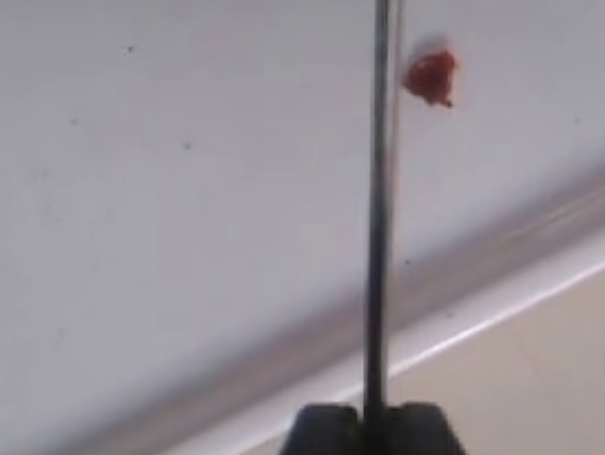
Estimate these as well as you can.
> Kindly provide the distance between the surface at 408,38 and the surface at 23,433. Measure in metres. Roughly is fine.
0.12 metres.
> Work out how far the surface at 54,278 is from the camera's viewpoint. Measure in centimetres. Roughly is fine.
24 centimetres.
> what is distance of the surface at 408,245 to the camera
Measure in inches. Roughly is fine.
9 inches.
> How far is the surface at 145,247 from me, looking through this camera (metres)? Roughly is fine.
0.24 metres.
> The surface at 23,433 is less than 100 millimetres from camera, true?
No.
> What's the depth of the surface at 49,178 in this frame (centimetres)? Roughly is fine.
25 centimetres.
